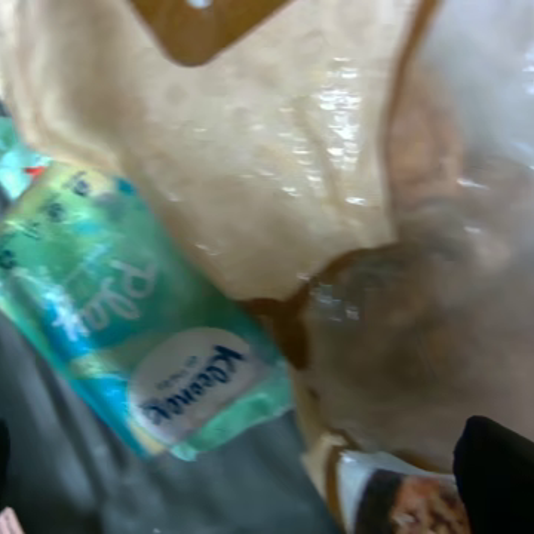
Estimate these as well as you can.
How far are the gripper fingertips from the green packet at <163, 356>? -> Looks like 31mm.
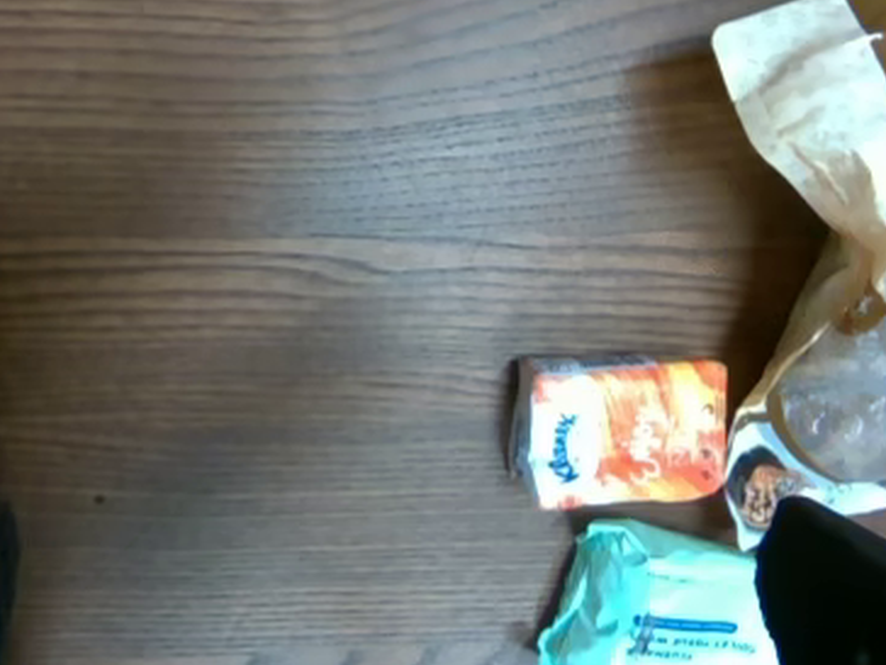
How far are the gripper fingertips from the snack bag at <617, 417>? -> Looks like 215mm.
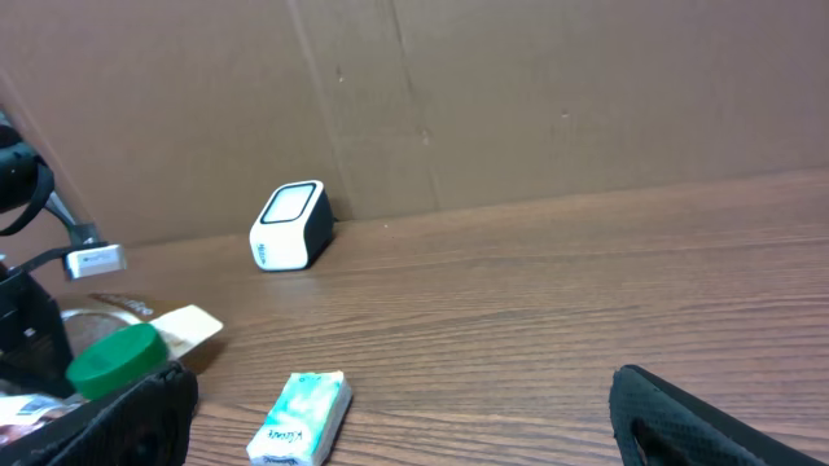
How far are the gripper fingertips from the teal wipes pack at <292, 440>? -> Looks like 236mm.
